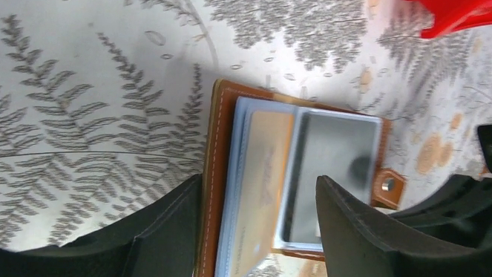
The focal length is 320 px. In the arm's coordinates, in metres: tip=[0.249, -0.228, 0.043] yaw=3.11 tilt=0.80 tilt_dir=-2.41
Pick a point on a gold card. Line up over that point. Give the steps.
Gold card: at (272, 124)
Going straight down, the gripper lands at: (258, 178)
Error right in the picture ~ 0.013 m
Error up in the picture ~ 0.023 m
Picture right, in the arm's axes = (cos(yaw), sin(yaw)) = (cos(3.11), sin(3.11)) = (-1.000, 0.032)
Picture up, in the arm's axes = (-sin(yaw), cos(yaw)) = (-0.032, -1.000)
Move = error right * picture right + error up * picture up = 0.013 * (-1.000, 0.032) + 0.023 * (-0.032, -1.000) = (-0.014, -0.023) m
New position = tip + move = (0.249, -0.228) + (-0.014, -0.023) = (0.235, -0.251) m
Distance to move = sqrt((-0.014)**2 + (-0.023)**2) = 0.027 m
Lined up already (within 0.02 m)? 0.027 >= 0.02, so no
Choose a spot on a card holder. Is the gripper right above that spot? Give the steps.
Card holder: at (388, 185)
Going straight down, the gripper lands at: (258, 178)
Error right in the picture ~ 0.099 m
Error up in the picture ~ -0.030 m
Picture right, in the arm's axes = (cos(yaw), sin(yaw)) = (cos(3.11), sin(3.11)) = (-1.000, 0.032)
Picture up, in the arm's axes = (-sin(yaw), cos(yaw)) = (-0.032, -1.000)
Move = error right * picture right + error up * picture up = 0.099 * (-1.000, 0.032) + (-0.030) * (-0.032, -1.000) = (-0.098, 0.033) m
New position = tip + move = (0.249, -0.228) + (-0.098, 0.033) = (0.151, -0.195) m
Distance to move = sqrt((-0.098)**2 + 0.033**2) = 0.103 m
Lined up (within 0.02 m)? 0.103 >= 0.02, so no
